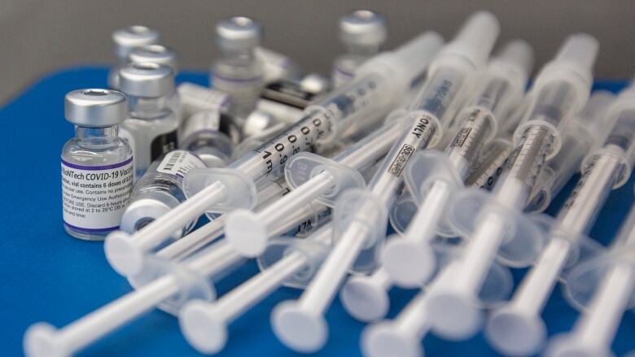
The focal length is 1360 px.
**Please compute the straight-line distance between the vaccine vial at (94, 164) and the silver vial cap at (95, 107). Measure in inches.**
0.5 in.

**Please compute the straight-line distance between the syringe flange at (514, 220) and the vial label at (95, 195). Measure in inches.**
3.8 in.

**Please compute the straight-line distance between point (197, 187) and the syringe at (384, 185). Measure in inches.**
1.6 in.

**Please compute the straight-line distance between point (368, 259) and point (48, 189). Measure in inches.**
3.8 in.

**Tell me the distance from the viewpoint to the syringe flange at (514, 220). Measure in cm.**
27.2 cm.

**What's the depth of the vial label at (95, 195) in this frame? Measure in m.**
0.305 m.

